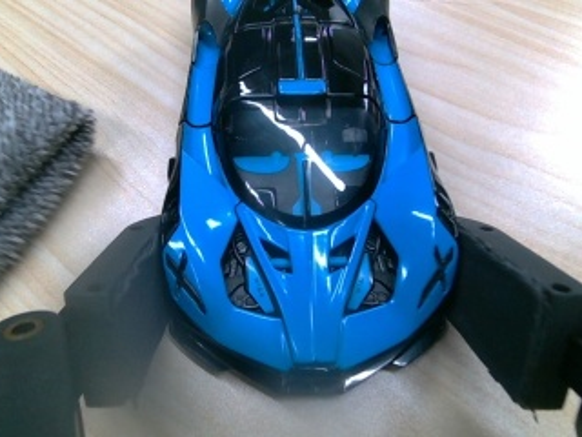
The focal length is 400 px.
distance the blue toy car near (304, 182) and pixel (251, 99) Approximately 2.2 centimetres.
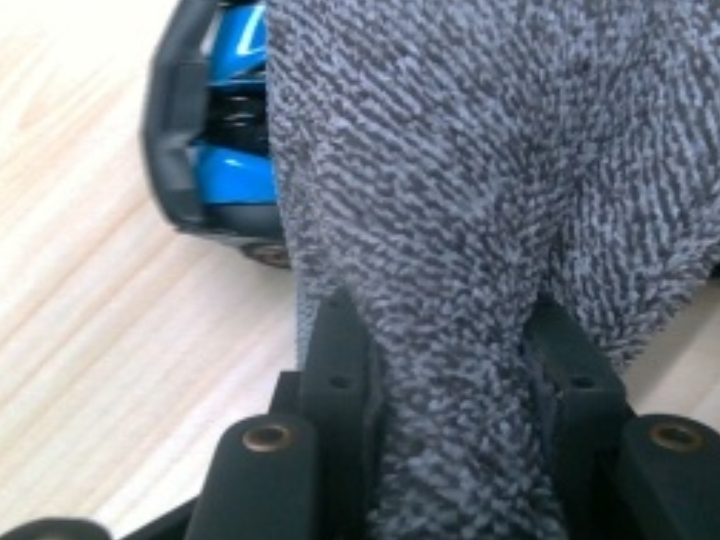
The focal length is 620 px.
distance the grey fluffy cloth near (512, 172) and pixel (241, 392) Approximately 9.7 centimetres.
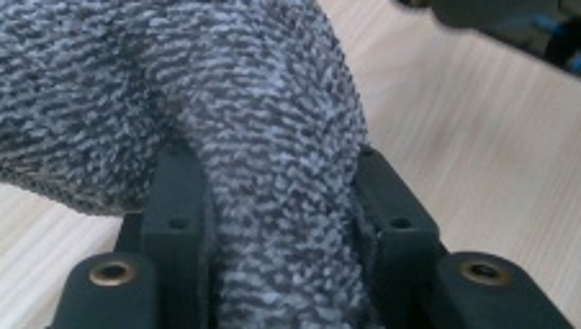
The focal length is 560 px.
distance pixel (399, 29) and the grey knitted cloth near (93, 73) Approximately 22.5 centimetres.
